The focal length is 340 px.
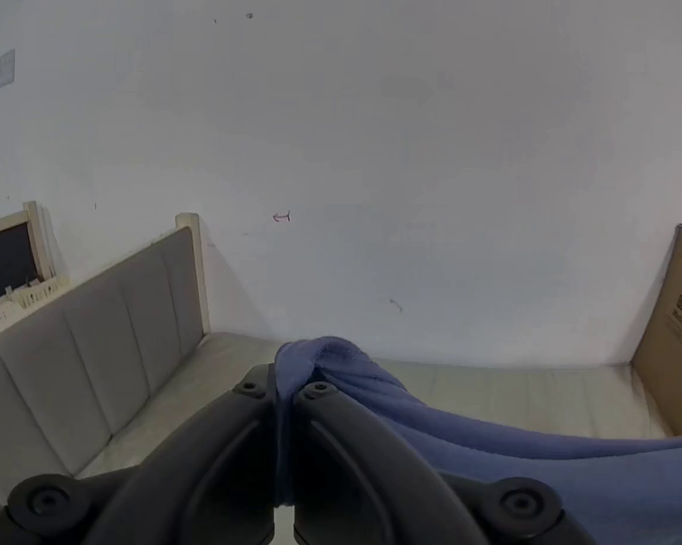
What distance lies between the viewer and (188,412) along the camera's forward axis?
70.5 centimetres

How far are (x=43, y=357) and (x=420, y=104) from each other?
0.916 meters

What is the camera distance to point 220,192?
85.0cm

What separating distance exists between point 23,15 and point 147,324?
138.7 centimetres

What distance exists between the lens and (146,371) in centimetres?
69.5

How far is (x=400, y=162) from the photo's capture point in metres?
0.766

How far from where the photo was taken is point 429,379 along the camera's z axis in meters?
0.910

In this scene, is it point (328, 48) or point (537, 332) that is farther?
point (537, 332)

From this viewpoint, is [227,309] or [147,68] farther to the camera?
[227,309]

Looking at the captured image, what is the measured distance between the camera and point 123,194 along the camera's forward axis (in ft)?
2.928

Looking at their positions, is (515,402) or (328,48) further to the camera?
(515,402)

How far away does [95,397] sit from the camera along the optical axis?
0.523m

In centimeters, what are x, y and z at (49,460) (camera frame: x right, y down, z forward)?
(-49.6, 37.3, 38.8)

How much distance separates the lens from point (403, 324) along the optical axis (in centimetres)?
94.4

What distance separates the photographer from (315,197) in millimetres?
826

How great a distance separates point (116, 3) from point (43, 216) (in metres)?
0.901

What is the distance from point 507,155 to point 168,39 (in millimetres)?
947

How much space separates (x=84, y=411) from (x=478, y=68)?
3.685 feet

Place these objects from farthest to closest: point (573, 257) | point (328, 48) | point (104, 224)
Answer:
point (104, 224) > point (573, 257) > point (328, 48)

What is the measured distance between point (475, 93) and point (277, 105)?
0.483 meters

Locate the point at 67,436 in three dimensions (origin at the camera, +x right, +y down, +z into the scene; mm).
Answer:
(-486, 336, 441)

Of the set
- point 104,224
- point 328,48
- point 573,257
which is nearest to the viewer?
point 328,48

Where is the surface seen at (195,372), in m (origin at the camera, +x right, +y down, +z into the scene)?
(-0.382, 0.284, 0.832)
